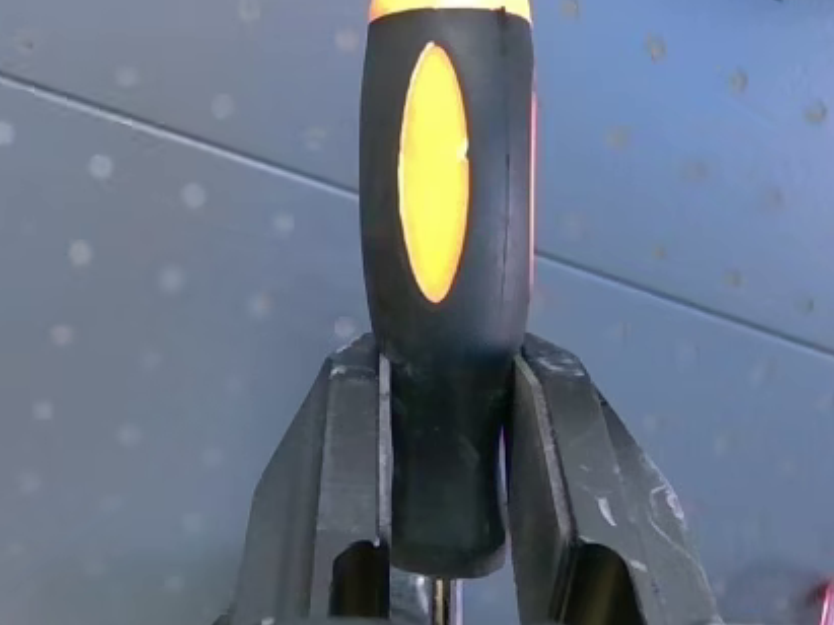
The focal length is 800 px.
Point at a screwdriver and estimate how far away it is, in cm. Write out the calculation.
Position in the image: (443, 236)
Edge pixels: (364, 261), (530, 261)
Size in pixels = 530 − 364 = 166 px
Real size ≈ 2.3 cm
Depth = focal length × real size / size in pixels = 800 × 2.3 / 166 = 11.1 cm
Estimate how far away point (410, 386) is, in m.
0.11
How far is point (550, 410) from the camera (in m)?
0.10
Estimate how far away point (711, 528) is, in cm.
25.3
